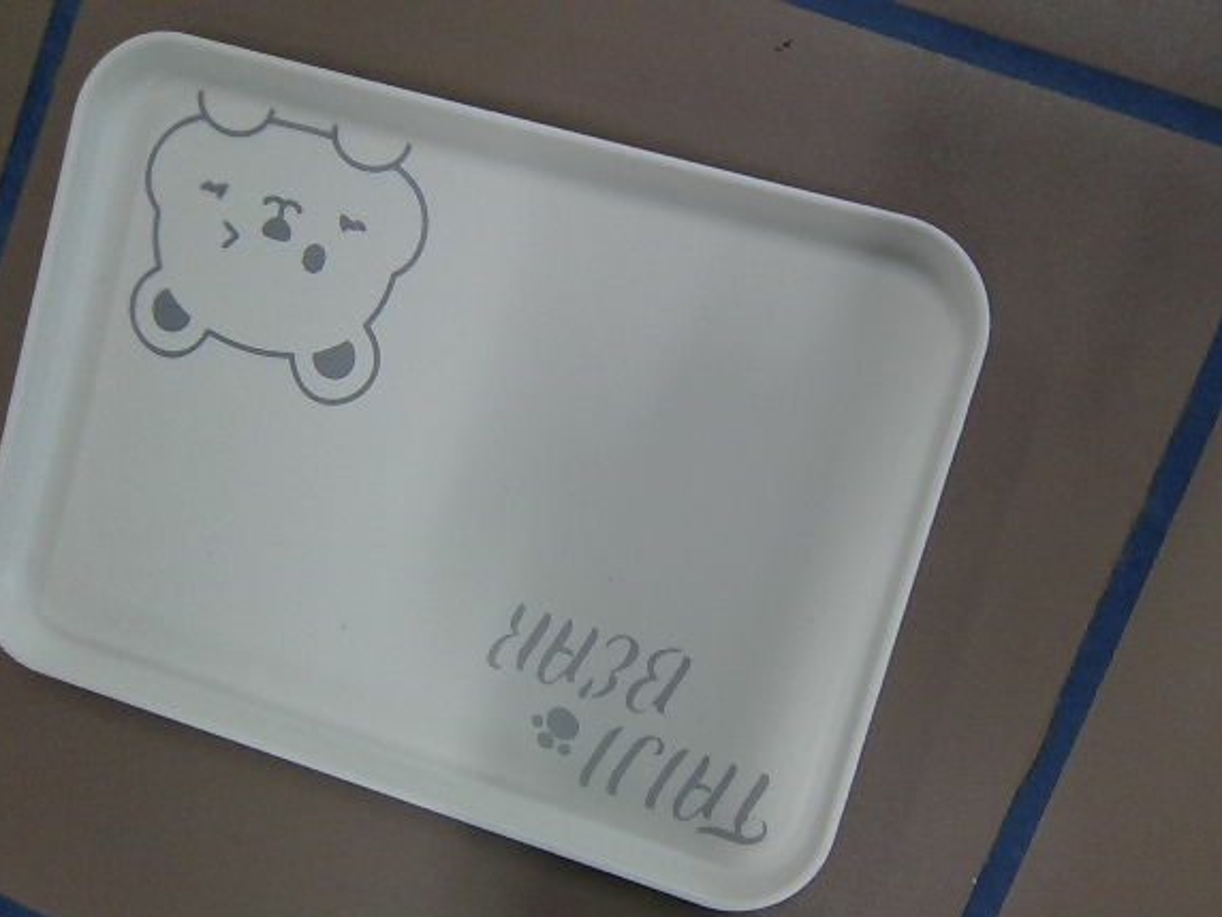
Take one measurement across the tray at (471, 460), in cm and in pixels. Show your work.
True size ≈ 30.6 cm
Opposite edges: (30, 320), (906, 592)
Size in pixels = √((906 - 30)² + (592 - 320)²) = 917 px
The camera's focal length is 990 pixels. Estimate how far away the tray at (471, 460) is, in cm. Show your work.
Distance = focal length · true size / size in pixels = 990 · 30.6 / 917 = 33.0 cm
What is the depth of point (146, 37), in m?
0.326
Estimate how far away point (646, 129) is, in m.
0.315
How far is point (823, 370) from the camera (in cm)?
30.9
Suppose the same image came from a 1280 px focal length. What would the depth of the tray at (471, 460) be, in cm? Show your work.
Distance = focal length · true size / size in pixels = 1280 · 30.6 / 917 = 42.7 cm
